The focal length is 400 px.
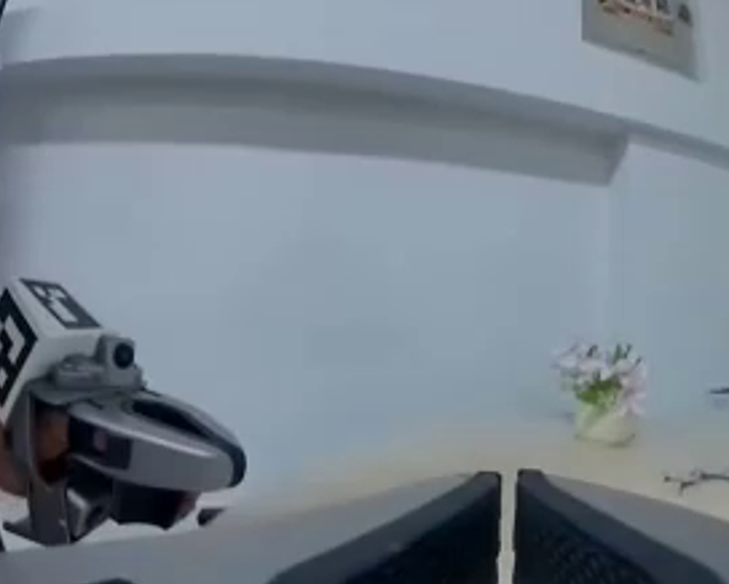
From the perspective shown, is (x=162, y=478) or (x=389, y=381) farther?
(x=389, y=381)

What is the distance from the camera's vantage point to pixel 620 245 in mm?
1011

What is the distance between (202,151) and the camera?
1037 mm

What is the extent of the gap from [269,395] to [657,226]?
118.2 centimetres

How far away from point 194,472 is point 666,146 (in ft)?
4.366

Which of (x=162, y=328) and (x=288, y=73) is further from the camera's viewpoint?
(x=162, y=328)

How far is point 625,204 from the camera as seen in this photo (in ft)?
3.220

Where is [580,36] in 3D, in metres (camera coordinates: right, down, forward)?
(0.534, -0.713, 0.876)

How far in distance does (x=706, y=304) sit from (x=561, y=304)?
509 mm

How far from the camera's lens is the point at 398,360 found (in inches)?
41.98

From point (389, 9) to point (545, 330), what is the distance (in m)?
0.946

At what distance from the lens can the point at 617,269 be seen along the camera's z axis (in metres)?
1.018

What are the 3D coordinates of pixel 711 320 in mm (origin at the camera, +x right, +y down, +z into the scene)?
(1085, 104, 971)

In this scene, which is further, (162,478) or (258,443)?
(258,443)

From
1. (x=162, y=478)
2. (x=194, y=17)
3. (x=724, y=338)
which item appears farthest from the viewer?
(x=724, y=338)

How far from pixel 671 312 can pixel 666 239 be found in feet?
0.751

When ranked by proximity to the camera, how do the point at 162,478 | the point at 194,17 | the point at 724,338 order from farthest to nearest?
the point at 724,338, the point at 194,17, the point at 162,478

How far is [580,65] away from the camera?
2.876 ft

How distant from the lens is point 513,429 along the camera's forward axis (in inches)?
28.71

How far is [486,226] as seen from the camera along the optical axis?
3.460ft

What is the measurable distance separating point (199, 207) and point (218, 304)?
0.783 ft

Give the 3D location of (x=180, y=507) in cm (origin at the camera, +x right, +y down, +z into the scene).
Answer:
(-12.7, 13.7, 25.9)

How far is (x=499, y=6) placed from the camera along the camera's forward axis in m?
0.872
